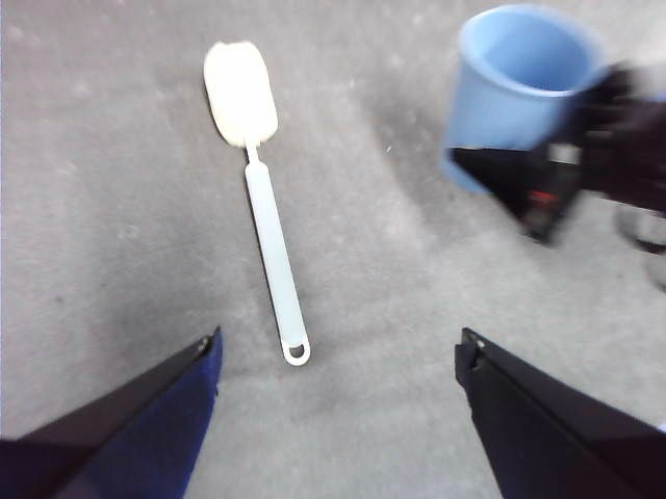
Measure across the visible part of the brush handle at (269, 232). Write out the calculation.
Actual span ~ 17.2 cm
Opposite edges: (254, 160), (299, 364)
Span in the image = sqrt((299 - 254)**2 + (364 - 160)**2) = 209 px
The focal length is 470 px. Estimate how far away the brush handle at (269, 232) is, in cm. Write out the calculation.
Distance = focal length * actual span / span in the image = 470 * 17.2 / 209 = 38.7 cm
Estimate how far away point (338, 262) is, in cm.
39.4
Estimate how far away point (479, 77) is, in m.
0.306
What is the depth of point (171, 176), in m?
0.396
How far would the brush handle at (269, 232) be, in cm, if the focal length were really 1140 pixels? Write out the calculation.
Distance = focal length * actual span / span in the image = 1140 * 17.2 / 209 = 93.8 cm
